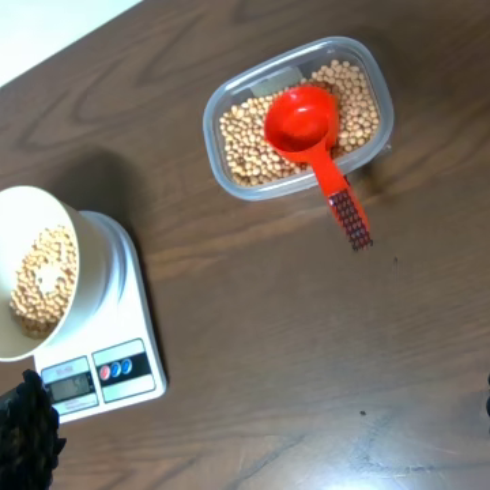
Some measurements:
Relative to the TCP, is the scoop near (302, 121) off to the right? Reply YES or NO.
YES.
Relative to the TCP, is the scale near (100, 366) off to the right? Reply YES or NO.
NO.
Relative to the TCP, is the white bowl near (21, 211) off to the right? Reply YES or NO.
NO.
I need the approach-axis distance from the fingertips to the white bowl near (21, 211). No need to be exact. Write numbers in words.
Three hundred sixty-one millimetres.
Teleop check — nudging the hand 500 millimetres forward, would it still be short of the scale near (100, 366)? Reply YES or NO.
NO.
